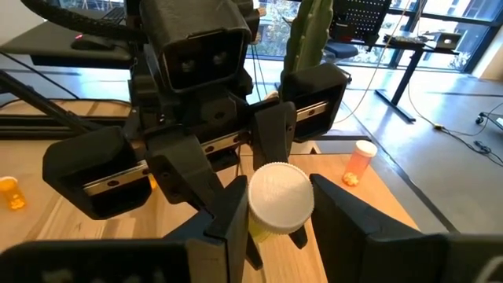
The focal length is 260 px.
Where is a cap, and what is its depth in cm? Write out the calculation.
Position in the image: (280, 187)
Opposite edges: (280, 163), (280, 233)
Size in pixels = 233 - 163 = 70 px
Real size ≈ 2.6 cm
Distance from the camera = focal length * real size / size in pixels = 260 * 2.6 / 70 = 9.7 cm
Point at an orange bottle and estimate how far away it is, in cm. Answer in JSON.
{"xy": [365, 148], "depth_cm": 31.4}
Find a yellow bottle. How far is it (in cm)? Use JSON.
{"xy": [9, 189], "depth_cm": 41.5}
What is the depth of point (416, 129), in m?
2.71
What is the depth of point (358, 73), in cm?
367.1
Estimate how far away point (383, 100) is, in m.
3.21
